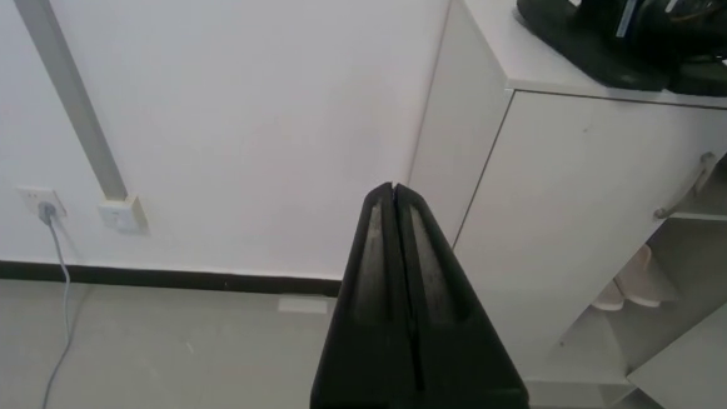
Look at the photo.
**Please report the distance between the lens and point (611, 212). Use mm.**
Around 437mm.

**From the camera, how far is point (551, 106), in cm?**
That's 34.1cm.

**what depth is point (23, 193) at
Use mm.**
Depth: 771mm.

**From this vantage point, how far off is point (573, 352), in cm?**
The camera is 83.1cm from point (573, 352).

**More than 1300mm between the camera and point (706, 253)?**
No.

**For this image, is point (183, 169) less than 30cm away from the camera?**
No.

